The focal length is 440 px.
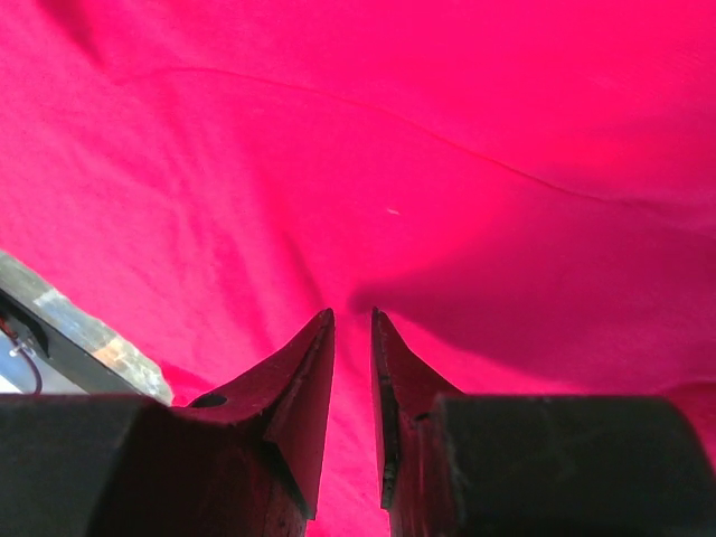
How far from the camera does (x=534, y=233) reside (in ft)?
0.373

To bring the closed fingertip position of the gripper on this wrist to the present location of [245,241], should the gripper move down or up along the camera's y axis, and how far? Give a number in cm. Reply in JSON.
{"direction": "up", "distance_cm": 2.9}

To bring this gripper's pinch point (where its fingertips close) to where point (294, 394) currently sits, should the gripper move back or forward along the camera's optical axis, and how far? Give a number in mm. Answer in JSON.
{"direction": "back", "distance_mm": 59}

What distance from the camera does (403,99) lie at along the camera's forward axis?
0.111 meters

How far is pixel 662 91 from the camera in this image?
8.3cm

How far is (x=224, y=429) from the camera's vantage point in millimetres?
50

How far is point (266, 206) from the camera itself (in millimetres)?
157

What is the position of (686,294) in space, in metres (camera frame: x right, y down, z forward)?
(0.075, 0.007, 0.103)

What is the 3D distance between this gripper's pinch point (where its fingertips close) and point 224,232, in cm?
7.0

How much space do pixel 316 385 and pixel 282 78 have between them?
0.088 meters

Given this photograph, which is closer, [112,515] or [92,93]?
[112,515]

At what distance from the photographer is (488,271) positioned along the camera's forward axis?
0.418 feet

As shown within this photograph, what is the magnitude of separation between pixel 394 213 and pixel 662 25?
7.6 cm

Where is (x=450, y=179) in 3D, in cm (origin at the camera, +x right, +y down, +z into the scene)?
(2.2, -2.3, 11.7)

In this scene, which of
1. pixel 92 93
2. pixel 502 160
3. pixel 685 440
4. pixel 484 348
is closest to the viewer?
pixel 685 440

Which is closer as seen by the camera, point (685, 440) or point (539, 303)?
point (685, 440)

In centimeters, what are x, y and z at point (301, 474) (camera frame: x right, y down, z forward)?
(-1.5, 4.7, 9.9)

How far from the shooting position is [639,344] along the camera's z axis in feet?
0.383

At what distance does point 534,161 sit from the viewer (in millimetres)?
103

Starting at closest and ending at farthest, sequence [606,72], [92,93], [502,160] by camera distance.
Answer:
1. [606,72]
2. [502,160]
3. [92,93]

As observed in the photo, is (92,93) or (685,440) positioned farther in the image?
(92,93)

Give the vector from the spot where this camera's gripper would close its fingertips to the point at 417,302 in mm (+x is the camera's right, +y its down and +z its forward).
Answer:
(23, -6, 0)

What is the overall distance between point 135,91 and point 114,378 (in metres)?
0.378

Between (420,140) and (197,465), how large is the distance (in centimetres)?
9.3

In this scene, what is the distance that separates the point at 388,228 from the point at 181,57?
8.7cm

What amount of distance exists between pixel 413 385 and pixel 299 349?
0.035 metres

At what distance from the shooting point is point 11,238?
341mm
